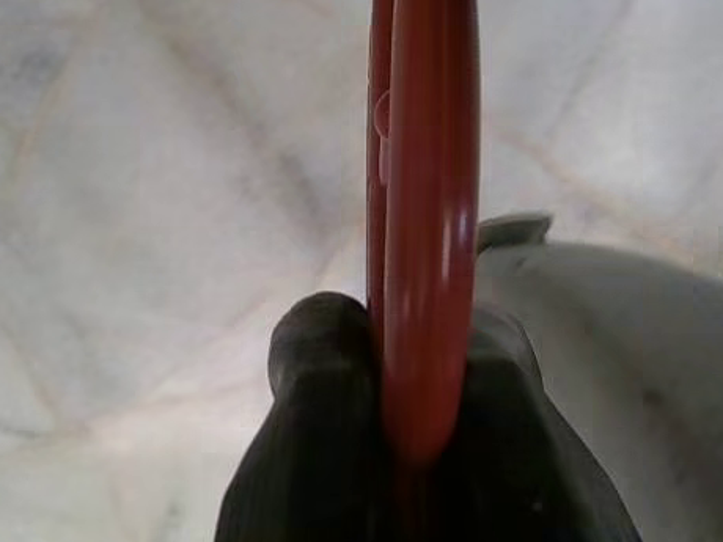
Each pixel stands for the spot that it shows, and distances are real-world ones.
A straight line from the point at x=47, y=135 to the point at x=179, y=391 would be 11 inches long.
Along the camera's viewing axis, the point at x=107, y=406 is 26 inches out.
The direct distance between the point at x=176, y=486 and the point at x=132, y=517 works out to 3 inches.
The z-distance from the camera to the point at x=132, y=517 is 27 inches.
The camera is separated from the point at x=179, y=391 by 26 inches.
